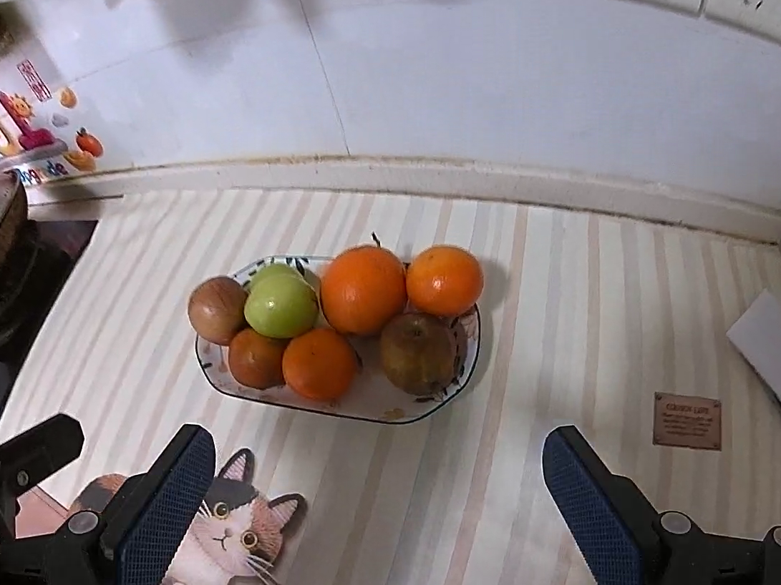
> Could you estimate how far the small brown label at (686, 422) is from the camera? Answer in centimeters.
30.9 centimeters
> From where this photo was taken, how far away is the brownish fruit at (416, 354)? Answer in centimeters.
33.1 centimeters
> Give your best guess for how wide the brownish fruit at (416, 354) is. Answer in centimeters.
5.8 centimeters
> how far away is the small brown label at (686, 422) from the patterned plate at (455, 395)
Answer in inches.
8.4 inches
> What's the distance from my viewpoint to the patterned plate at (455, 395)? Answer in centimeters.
34.1 centimeters
